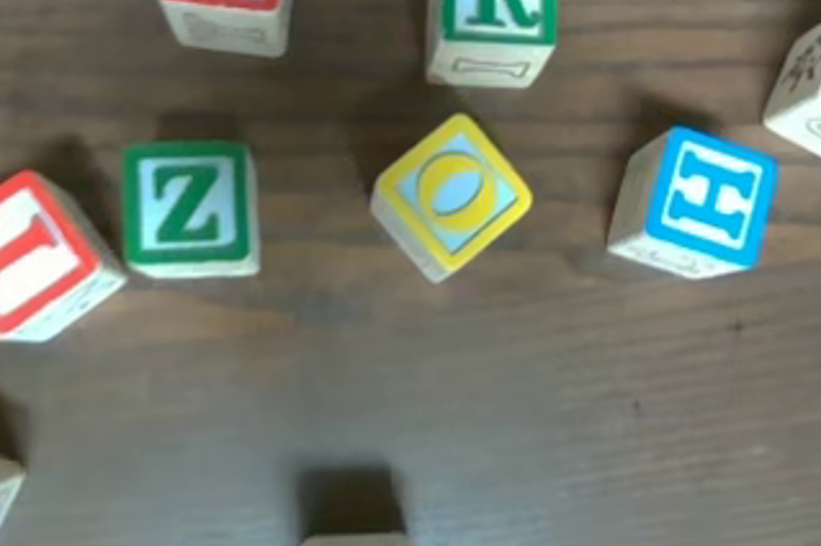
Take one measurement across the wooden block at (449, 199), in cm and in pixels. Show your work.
Physical span ≈ 3.0 cm
Endpoints: (411, 152), (487, 246)
Apparent span = √((487 − 411)² + (246 − 152)²) = 121 px
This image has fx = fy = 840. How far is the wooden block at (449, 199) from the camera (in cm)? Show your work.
Distance from the camera = focal length × physical span / apparent span = 840 × 3.0 / 121 = 20.8 cm
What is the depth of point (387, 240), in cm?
23.5
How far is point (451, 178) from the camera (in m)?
0.207
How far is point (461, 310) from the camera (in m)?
0.236
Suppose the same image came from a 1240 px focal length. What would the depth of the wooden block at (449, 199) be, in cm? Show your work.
Distance from the camera = focal length × physical span / apparent span = 1240 × 3.0 / 121 = 30.7 cm
